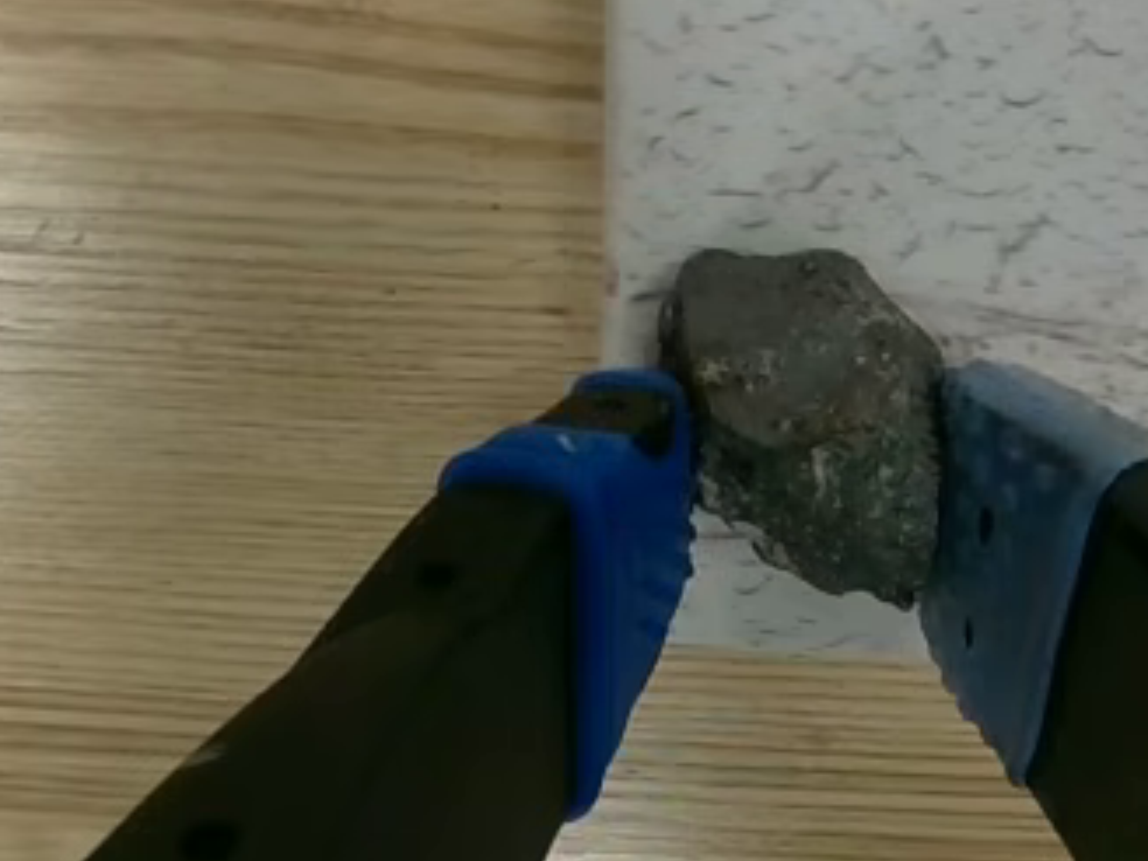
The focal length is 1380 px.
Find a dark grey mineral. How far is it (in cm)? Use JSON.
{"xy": [810, 379], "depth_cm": 11.9}
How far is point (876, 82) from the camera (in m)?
0.10
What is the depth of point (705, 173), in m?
0.10
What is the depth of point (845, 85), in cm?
10.1
